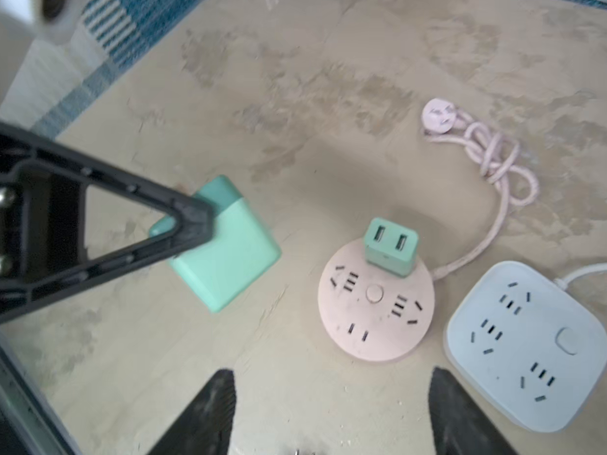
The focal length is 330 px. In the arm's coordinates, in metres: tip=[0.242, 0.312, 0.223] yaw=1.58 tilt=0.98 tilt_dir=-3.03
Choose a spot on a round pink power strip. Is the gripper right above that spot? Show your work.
Round pink power strip: at (375, 308)
Spot straight below the gripper: (369, 399)
Gap right in the image ≈ 0.011 m
Gap up in the image ≈ 0.062 m
Image right, in the arm's axes = (cos(yaw), sin(yaw)) = (cos(1.58), sin(1.58)) = (-0.009, 1.000)
Image up, in the arm's axes = (-sin(yaw), cos(yaw)) = (-1.000, -0.009)
Move = gap right · image right + gap up · image up = 0.011 · (-0.009, 1.000) + 0.062 · (-1.000, -0.009) = (-0.062, 0.010) m
New position = tip + move = (0.242, 0.312) + (-0.062, 0.010) = (0.180, 0.322) m
Length of the move = √((-0.062)² + 0.010²) = 0.063 m
Lined up (within 0.02 m)? 0.063 ≥ 0.02, so no
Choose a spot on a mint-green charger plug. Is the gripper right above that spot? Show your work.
Mint-green charger plug: at (221, 267)
Spot straight below the gripper: (369, 399)
Gap right in the image ≈ -0.052 m
Gap up in the image ≈ 0.046 m
Image right, in the arm's axes = (cos(yaw), sin(yaw)) = (cos(1.58), sin(1.58)) = (-0.009, 1.000)
Image up, in the arm's axes = (-sin(yaw), cos(yaw)) = (-1.000, -0.009)
Move = gap right · image right + gap up · image up = -0.052 · (-0.009, 1.000) + 0.046 · (-1.000, -0.009) = (-0.046, -0.052) m
New position = tip + move = (0.242, 0.312) + (-0.046, -0.052) = (0.196, 0.260) m
Length of the move = √((-0.046)² + (-0.052)²) = 0.069 m
Lined up (within 0.02 m)? 0.069 ≥ 0.02, so no
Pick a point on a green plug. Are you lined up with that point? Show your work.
Green plug: at (391, 242)
Spot straight below the gripper: (369, 399)
Gap right in the image ≈ 0.027 m
Gap up in the image ≈ 0.098 m
Image right, in the arm's axes = (cos(yaw), sin(yaw)) = (cos(1.58), sin(1.58)) = (-0.009, 1.000)
Image up, in the arm's axes = (-sin(yaw), cos(yaw)) = (-1.000, -0.009)
Move = gap right · image right + gap up · image up = 0.027 · (-0.009, 1.000) + 0.098 · (-1.000, -0.009) = (-0.098, 0.026) m
New position = tip + move = (0.242, 0.312) + (-0.098, 0.026) = (0.144, 0.338) m
Length of the move = √((-0.098)² + 0.026²) = 0.101 m
Lined up (within 0.02 m)? 0.101 ≥ 0.02, so no
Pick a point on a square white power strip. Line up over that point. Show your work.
Square white power strip: at (525, 340)
Spot straight below the gripper: (369, 399)
Gap right in the image ≈ 0.122 m
Gap up in the image ≈ 0.035 m
Image right, in the arm's axes = (cos(yaw), sin(yaw)) = (cos(1.58), sin(1.58)) = (-0.009, 1.000)
Image up, in the arm's axes = (-sin(yaw), cos(yaw)) = (-1.000, -0.009)
Move = gap right · image right + gap up · image up = 0.122 · (-0.009, 1.000) + 0.035 · (-1.000, -0.009) = (-0.036, 0.122) m
New position = tip + move = (0.242, 0.312) + (-0.036, 0.122) = (0.206, 0.434) m
Length of the move = √((-0.036)² + 0.122²) = 0.127 m
Already lined up (within 0.02 m)? 0.127 ≥ 0.02, so no
